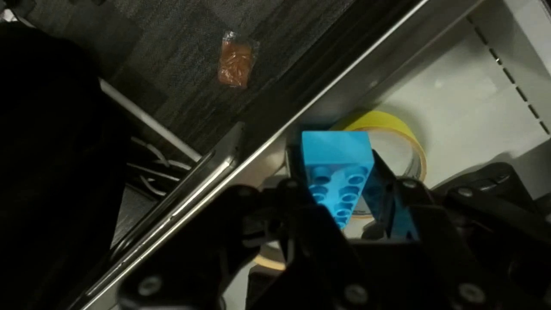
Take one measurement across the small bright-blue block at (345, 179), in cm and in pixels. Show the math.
Real size ≈ 2.9 cm
Opposite edges: (307, 179), (366, 179)
Size in pixels = 366 − 307 = 59 px
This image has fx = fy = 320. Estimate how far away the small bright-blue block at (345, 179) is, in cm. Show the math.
Depth = focal length × real size / size in pixels = 320 × 2.9 / 59 = 15.7 cm
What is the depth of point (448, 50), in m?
0.228
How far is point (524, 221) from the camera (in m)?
0.104
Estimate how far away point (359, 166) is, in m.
0.152
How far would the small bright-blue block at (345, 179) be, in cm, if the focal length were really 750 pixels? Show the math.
Depth = focal length × real size / size in pixels = 750 × 2.9 / 59 = 36.9 cm
